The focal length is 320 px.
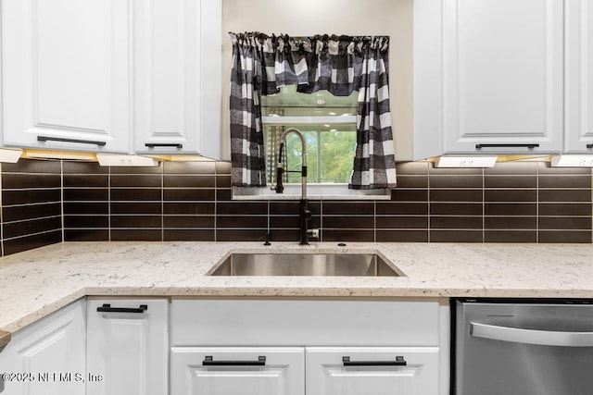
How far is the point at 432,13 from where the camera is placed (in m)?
1.51

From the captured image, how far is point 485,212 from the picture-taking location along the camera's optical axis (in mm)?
1790

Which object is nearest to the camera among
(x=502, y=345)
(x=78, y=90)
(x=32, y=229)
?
(x=502, y=345)

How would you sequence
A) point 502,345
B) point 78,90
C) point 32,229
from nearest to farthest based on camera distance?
point 502,345 → point 78,90 → point 32,229

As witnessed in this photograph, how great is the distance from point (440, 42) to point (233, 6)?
111 centimetres

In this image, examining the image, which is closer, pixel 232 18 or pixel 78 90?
pixel 78 90

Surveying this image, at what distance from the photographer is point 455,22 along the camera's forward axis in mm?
1414

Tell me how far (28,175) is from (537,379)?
2.28 meters

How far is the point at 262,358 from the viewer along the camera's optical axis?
1059 millimetres

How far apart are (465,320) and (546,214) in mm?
1153

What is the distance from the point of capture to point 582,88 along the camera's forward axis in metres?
1.38

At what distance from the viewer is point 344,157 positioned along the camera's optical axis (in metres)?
1.90

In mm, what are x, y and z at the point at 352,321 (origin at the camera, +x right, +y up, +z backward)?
(191, -422, -1078)

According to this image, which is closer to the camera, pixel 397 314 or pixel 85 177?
pixel 397 314

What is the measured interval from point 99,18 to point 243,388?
1536 mm

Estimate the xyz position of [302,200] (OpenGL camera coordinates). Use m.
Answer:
(0.03, -0.01, -1.69)

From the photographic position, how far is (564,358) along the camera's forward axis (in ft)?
3.40

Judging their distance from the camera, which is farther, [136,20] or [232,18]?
[232,18]

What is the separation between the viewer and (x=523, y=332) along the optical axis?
1.02 meters

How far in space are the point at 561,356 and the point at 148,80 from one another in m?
1.88

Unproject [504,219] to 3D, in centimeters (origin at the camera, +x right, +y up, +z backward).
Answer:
(117, -13, -179)

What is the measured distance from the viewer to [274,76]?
1.80 metres

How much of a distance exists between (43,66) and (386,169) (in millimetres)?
1548
